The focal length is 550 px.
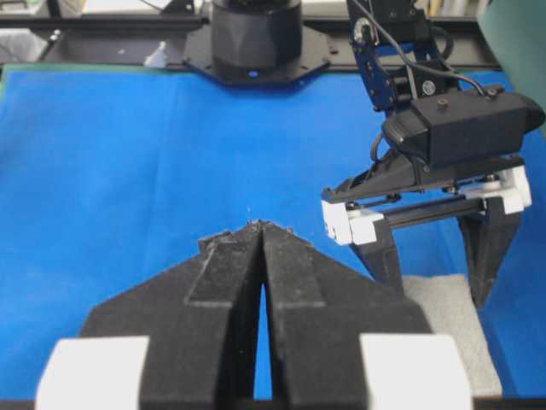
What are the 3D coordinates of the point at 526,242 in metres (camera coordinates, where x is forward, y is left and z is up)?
(0.532, -0.247, -0.028)

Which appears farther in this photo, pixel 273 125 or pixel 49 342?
pixel 273 125

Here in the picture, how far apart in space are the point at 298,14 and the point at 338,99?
131mm

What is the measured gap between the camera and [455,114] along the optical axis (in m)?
0.333

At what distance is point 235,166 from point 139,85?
21.7 centimetres

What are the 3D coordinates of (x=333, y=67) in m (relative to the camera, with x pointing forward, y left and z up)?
(0.781, -0.091, 0.204)

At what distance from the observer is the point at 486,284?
400mm

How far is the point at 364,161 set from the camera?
2.040 feet

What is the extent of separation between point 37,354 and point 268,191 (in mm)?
267

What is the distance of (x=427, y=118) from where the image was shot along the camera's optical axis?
33.3 centimetres

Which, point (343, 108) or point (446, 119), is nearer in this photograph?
point (446, 119)

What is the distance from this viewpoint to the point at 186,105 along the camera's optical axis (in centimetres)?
69.9

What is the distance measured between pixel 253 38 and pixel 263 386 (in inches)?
18.95

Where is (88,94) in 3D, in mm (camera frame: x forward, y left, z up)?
(715, 234, 153)

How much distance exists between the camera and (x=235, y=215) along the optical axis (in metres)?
0.548

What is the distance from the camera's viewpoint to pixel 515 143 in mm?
338

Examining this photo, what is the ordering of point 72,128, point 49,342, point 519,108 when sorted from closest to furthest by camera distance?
point 519,108 → point 49,342 → point 72,128

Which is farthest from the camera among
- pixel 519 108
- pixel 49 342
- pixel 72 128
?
pixel 72 128

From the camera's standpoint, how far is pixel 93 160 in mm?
610

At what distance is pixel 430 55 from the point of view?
0.433 m

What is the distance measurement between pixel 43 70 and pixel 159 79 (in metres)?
0.165

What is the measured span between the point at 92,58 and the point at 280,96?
0.288 m

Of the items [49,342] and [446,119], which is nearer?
[446,119]
